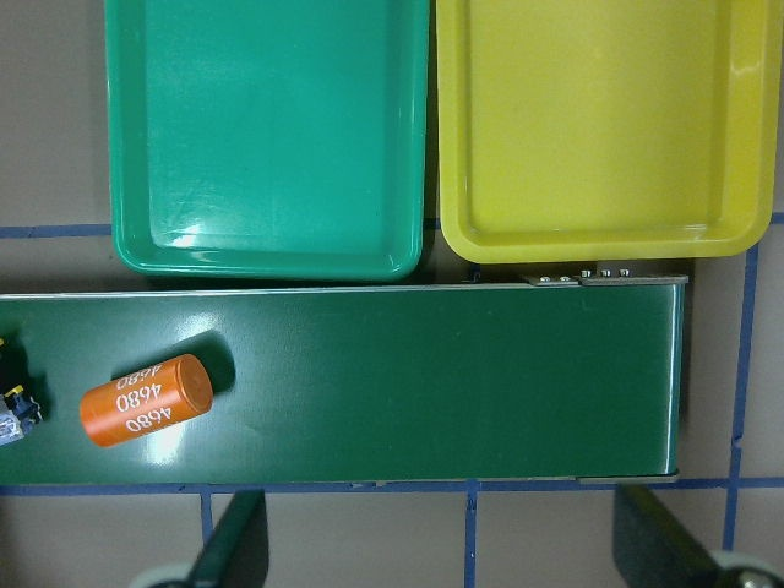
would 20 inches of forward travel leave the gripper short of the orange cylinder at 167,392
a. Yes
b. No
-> b. No
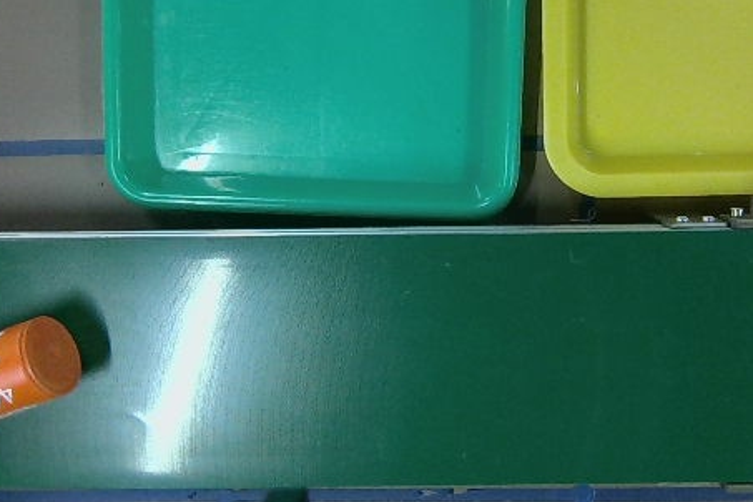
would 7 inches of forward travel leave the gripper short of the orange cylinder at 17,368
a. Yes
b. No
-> a. Yes
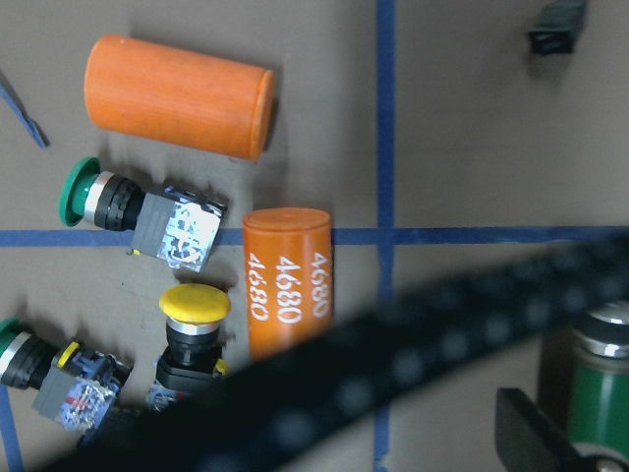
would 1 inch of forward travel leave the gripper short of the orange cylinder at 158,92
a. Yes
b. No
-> a. Yes
